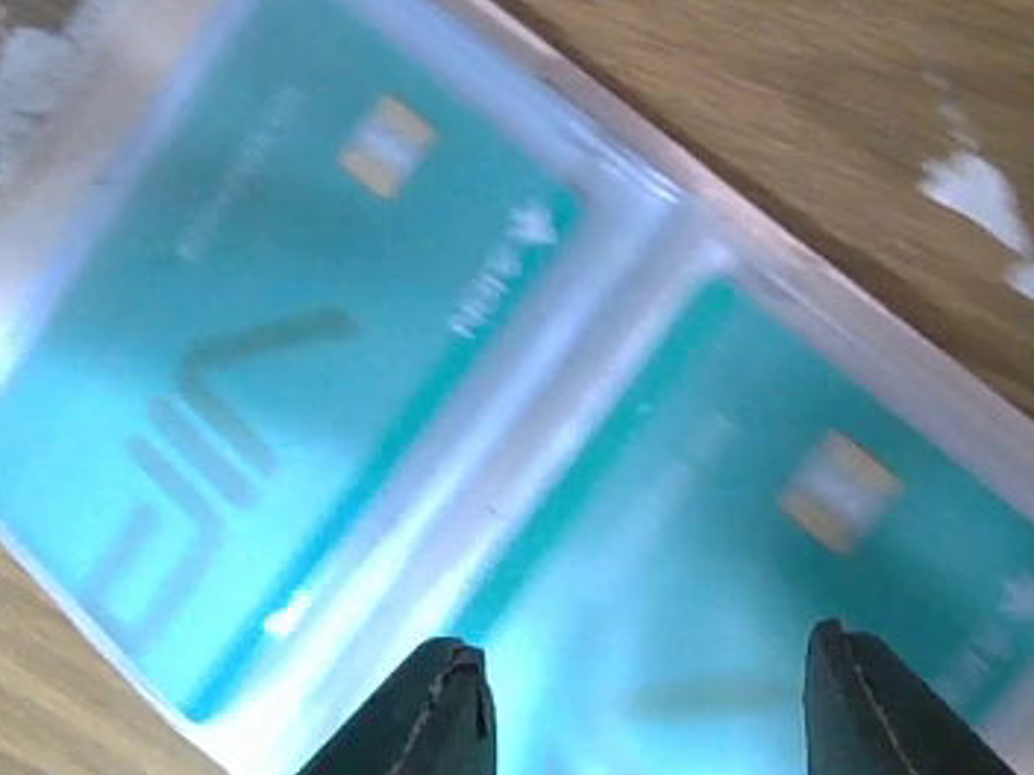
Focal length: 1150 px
The physical length of the teal credit card seen at (330, 230) comes to roughly 96 millimetres.
